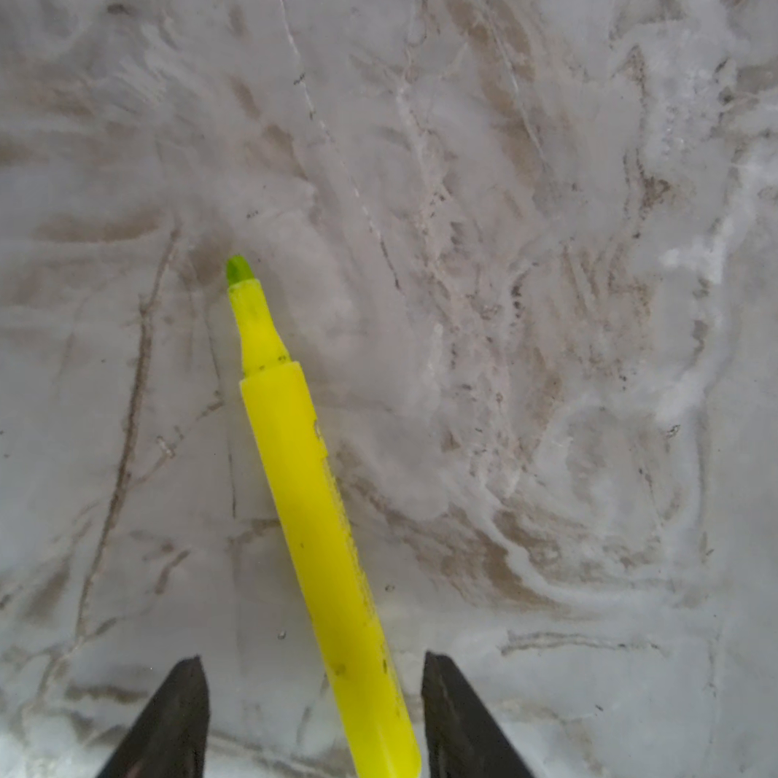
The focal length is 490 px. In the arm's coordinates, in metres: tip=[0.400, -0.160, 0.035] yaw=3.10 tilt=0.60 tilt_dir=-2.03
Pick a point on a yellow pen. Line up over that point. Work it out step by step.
Yellow pen: at (316, 526)
Where the gripper would land: (286, 642)
Gap right in the image ≈ 0.004 m
Gap up in the image ≈ 0.027 m
Image right, in the arm's axes = (cos(yaw), sin(yaw)) = (cos(3.10), sin(3.10)) = (-0.999, 0.042)
Image up, in the arm's axes = (-sin(yaw), cos(yaw)) = (-0.042, -0.999)
Move = gap right * image right + gap up * image up = 0.004 * (-0.999, 0.042) + 0.027 * (-0.042, -0.999) = (-0.005, -0.027) m
New position = tip + move = (0.400, -0.160) + (-0.005, -0.027) = (0.395, -0.187) m
Distance to move = sqrt((-0.005)^2 + (-0.027)^2) = 0.027 m
Already lined up (within 0.02 m)? 0.027 >= 0.02, so no
